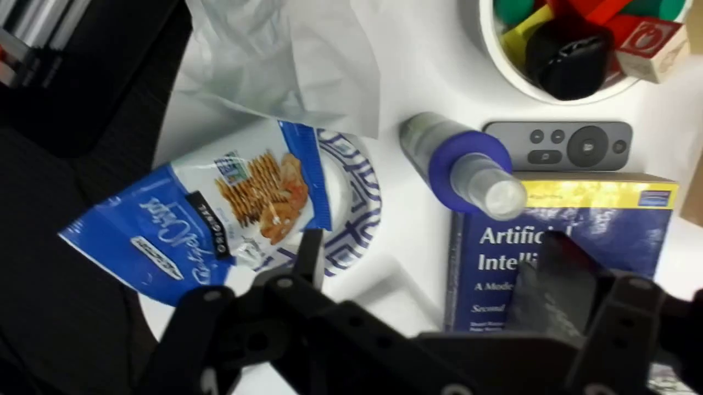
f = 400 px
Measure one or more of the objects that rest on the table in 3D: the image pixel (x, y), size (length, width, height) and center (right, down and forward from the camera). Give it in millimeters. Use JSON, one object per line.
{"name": "clear purple bottle", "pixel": [468, 170], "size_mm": [47, 40, 186], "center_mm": [65, -32, 278]}

